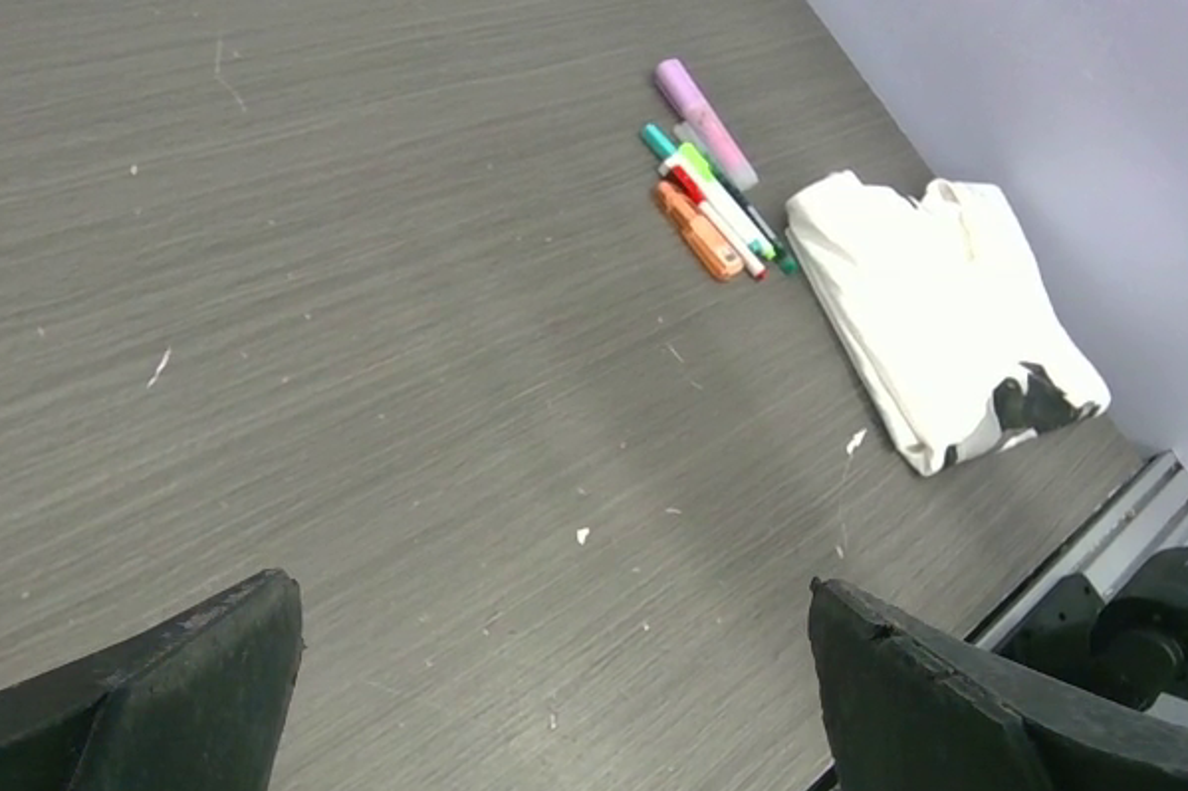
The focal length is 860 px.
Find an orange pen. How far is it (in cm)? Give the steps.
Pixel: (711, 248)
Endpoints: (661, 183), (733, 276)
Apparent size = √((733 - 661)² + (276 - 183)²) = 118 px
Physical size ≈ 8.4 cm
Depth = focal length · physical size / apparent size = 860 · 8.4 / 118 = 61.2 cm
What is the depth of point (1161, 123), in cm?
65.2
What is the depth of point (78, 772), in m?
0.081
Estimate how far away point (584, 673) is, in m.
0.462
